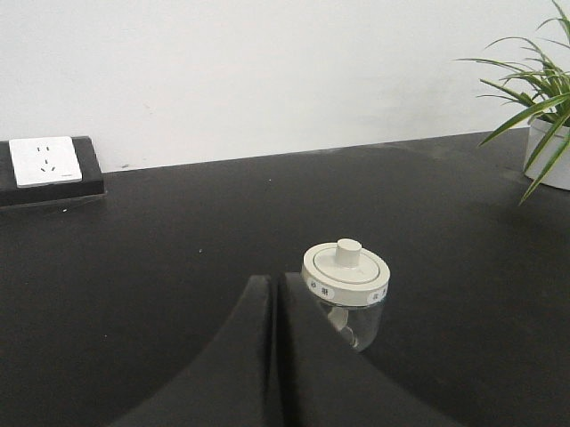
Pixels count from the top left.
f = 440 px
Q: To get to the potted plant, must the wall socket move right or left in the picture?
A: Right.
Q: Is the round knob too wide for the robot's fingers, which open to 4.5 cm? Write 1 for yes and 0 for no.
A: 0
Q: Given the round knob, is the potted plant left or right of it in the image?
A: Right.
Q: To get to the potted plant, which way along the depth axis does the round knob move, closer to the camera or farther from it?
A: Farther.
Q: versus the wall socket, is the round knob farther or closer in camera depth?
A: Closer.
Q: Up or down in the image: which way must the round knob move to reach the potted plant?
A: Up.
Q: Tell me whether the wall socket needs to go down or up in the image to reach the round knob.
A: Down.
